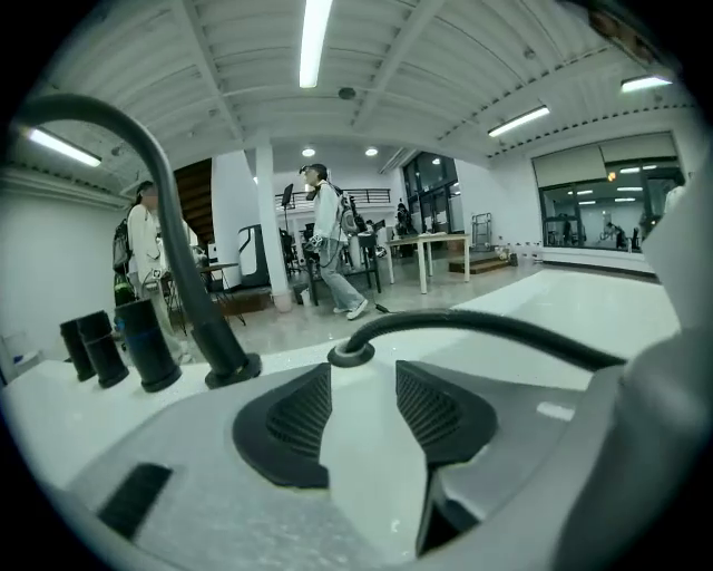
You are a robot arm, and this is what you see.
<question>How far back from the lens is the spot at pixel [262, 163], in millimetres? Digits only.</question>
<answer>1998</answer>
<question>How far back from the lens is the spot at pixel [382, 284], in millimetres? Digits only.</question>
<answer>2988</answer>
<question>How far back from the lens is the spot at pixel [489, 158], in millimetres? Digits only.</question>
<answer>3365</answer>
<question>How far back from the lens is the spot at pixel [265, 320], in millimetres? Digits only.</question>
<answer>1877</answer>
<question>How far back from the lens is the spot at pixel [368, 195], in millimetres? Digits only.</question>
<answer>6410</answer>
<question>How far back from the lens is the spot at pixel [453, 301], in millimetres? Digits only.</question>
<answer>1801</answer>
